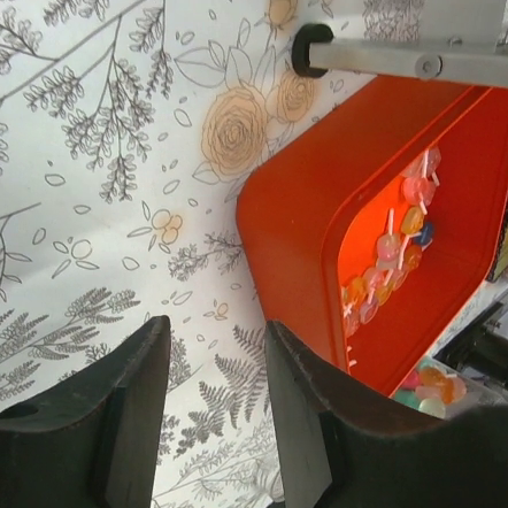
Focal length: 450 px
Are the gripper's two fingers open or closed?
Open
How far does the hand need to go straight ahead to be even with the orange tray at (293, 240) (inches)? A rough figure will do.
~2 inches
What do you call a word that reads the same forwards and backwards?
A palindrome
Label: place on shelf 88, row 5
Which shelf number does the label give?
The label gives shelf 88.
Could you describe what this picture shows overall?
A dark two-fingered gripper is held above a white surface printed with leaves and flowers. To the right is a red-orange container with colourful lollipops inside, and a metal bar with a black round end is near the top.
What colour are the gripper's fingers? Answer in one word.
Black
